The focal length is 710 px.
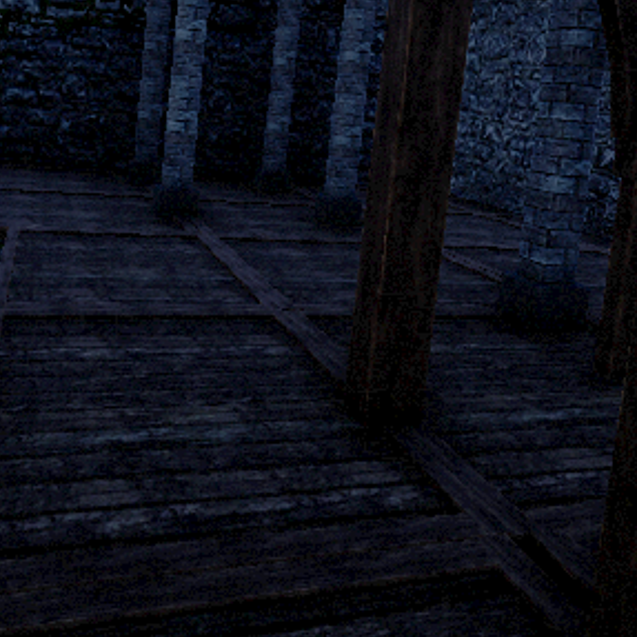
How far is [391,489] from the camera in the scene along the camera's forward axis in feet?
11.3

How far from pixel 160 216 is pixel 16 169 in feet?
15.8

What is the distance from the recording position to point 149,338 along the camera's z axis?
4.92 m

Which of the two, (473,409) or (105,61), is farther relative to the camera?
(105,61)

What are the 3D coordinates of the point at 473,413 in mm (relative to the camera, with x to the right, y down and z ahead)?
(888, 501, 4380)

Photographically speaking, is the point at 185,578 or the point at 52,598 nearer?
the point at 52,598

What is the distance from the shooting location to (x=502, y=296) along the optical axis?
21.5 feet

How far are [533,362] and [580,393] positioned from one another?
56cm

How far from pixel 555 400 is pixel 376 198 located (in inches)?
74.8

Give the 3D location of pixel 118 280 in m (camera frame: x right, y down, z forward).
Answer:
(-1.76, -0.37, 6.19)

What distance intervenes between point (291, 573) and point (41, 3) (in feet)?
44.8

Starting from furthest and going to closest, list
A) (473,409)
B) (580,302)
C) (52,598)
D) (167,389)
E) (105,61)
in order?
(105,61)
(580,302)
(473,409)
(167,389)
(52,598)

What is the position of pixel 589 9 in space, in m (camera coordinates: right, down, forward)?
(2.22, -2.54, 5.53)

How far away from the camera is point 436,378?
16.0 ft

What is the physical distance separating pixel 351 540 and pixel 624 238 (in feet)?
9.21

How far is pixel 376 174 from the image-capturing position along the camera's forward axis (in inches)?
147

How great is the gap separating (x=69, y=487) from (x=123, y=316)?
2247mm

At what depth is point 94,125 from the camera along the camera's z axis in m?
13.7

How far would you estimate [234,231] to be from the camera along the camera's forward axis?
8.99 metres

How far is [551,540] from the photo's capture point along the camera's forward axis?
3.17 m

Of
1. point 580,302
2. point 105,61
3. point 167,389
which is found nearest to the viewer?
point 167,389

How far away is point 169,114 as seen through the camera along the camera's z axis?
912cm

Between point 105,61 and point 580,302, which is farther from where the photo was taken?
point 105,61
